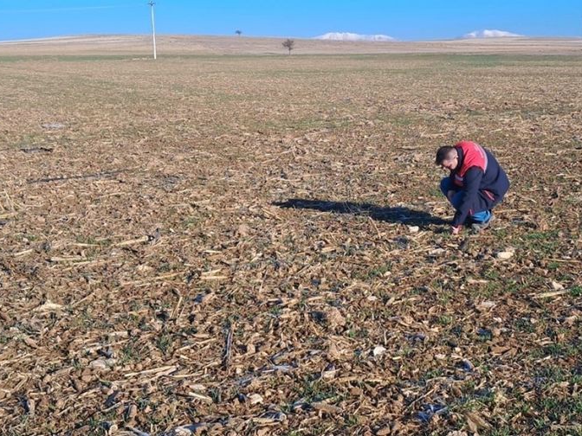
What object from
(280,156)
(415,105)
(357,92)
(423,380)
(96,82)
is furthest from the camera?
(96,82)

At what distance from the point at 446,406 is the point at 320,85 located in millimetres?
28277

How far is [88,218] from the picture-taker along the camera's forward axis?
7.97 meters

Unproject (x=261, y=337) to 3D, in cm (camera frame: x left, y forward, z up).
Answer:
(22, 495, -88)

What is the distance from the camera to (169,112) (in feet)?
63.9

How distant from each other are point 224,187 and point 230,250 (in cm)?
289

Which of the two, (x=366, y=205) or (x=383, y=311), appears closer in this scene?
(x=383, y=311)

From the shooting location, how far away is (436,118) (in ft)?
56.7

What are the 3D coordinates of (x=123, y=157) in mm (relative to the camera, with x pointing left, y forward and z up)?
(3015, 12049, 1083)

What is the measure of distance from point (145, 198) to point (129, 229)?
150cm

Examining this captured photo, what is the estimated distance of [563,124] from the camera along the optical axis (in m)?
15.5

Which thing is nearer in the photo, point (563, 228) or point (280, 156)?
point (563, 228)

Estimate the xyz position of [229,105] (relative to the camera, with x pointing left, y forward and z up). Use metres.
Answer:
(1.97, 21.67, 3.64)

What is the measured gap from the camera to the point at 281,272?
6189 mm

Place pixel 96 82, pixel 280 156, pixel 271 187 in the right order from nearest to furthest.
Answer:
1. pixel 271 187
2. pixel 280 156
3. pixel 96 82

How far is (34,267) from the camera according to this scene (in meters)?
6.31

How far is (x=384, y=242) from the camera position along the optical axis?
7.00 metres

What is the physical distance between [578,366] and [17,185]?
802cm

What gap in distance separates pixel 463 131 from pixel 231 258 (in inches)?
385

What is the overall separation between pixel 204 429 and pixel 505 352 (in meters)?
2.13

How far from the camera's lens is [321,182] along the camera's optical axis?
32.6ft

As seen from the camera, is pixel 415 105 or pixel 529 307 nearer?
pixel 529 307

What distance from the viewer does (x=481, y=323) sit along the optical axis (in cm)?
511
